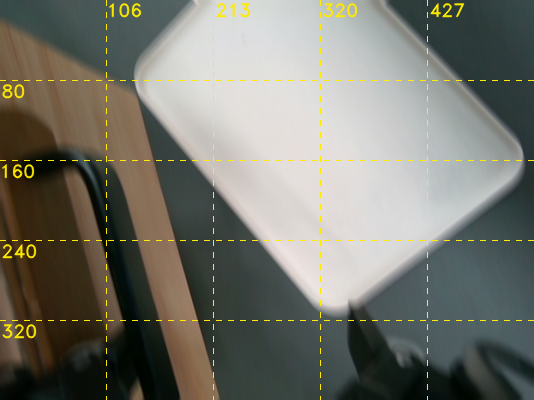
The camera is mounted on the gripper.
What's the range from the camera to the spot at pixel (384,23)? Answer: 34.4 cm
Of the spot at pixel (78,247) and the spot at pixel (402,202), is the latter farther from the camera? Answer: yes
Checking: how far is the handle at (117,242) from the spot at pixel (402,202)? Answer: 30.9 cm
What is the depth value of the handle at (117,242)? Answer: 11.3 cm
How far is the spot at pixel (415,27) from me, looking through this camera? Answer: 33.9 cm
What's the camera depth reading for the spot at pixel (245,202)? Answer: 38.3 cm
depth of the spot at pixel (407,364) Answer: 9.1 cm
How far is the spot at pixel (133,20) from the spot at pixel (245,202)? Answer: 27.0 cm
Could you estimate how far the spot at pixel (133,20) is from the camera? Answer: 39.9 cm
